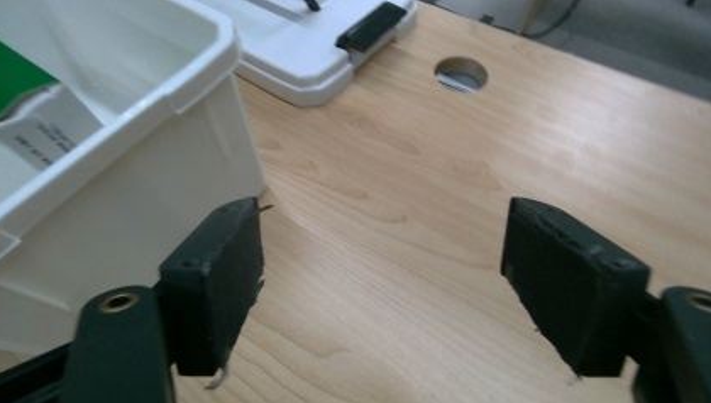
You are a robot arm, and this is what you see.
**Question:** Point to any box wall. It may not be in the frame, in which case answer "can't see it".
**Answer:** (122, 168)

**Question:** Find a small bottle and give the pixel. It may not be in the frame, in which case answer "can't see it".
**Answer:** can't see it

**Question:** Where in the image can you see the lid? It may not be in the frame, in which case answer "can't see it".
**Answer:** (308, 41)

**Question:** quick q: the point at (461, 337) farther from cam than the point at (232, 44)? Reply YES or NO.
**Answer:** YES

